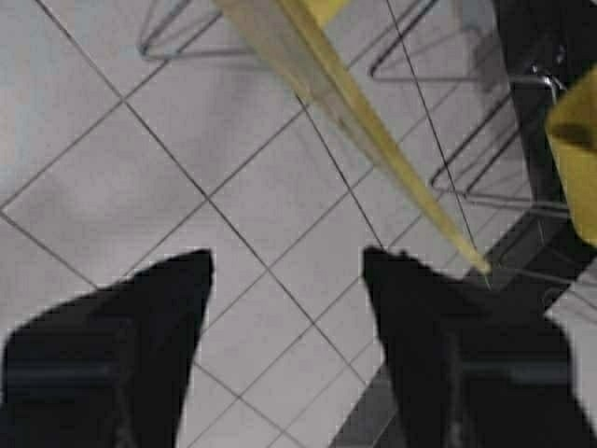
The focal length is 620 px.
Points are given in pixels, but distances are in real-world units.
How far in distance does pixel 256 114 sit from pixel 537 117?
963 mm

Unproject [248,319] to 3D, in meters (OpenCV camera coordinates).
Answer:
(-0.125, 0.191, 1.518)

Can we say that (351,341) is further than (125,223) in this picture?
Yes

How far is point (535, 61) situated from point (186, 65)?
3.383 feet

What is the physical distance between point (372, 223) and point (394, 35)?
47.0 cm

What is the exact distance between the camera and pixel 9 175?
1.044m

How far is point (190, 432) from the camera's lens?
1.585 m

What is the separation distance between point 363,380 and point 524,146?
0.856 meters

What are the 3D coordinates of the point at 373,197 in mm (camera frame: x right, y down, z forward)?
(185, -111, 1560)

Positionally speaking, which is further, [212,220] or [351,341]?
[351,341]

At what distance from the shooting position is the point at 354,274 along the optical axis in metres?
1.658

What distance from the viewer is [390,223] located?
1643 mm

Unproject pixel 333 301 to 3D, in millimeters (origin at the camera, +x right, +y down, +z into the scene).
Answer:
(90, 162, 1663)

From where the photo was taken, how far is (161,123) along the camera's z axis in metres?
1.152

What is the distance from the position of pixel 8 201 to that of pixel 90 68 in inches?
10.51

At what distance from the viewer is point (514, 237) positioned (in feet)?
6.488

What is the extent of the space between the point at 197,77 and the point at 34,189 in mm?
354

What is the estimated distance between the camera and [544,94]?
5.838 feet

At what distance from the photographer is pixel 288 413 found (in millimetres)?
1777

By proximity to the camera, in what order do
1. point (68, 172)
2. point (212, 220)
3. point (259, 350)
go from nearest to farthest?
point (68, 172)
point (212, 220)
point (259, 350)

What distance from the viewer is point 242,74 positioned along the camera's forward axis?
1.199 m

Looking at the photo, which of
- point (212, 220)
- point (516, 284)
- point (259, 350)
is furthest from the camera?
point (516, 284)

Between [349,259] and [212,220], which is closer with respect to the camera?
[212,220]
